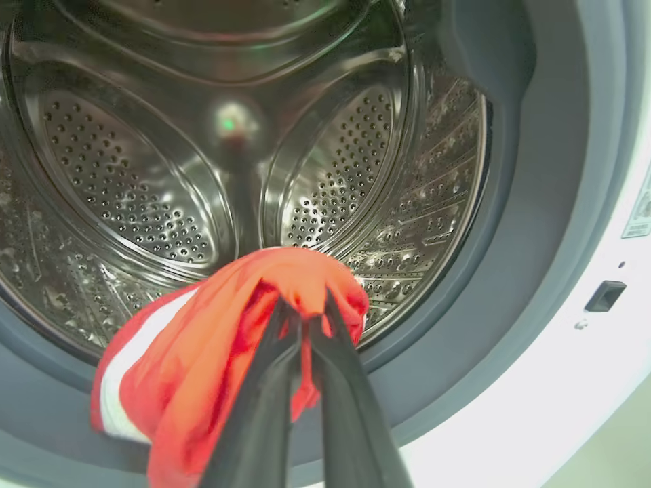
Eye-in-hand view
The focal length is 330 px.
The drum at (x=120, y=170): more than 0.7 m from the lens or not? (Y/N)
Answer: N
Depth estimate for the spot at pixel (x=620, y=106), please. Answer in m. Reply in plain English.
Answer: The depth is 0.137 m.
Which of these is closer to the viewer: the spot at pixel (x=506, y=442) or the spot at pixel (x=260, y=186)? Reply in plain English.
Answer: The spot at pixel (x=506, y=442) is closer to the camera.
i need the depth for the spot at pixel (x=566, y=73)
Answer in m. Reply in plain English.
Answer: The depth is 0.139 m.
Measure how far the drum at (x=120, y=170) and the spot at pixel (x=501, y=220) are from each other. Answer in m. Reply in plain English.
Answer: Approximately 0.466 m.
how far apart the spot at pixel (x=620, y=106) and the spot at pixel (x=571, y=444)
Answer in m. Reply in plain English.
Answer: The distance is about 0.284 m.
camera to the spot at pixel (x=571, y=444) longer than camera to the spot at pixel (x=253, y=66)? (Y/N)
Answer: N
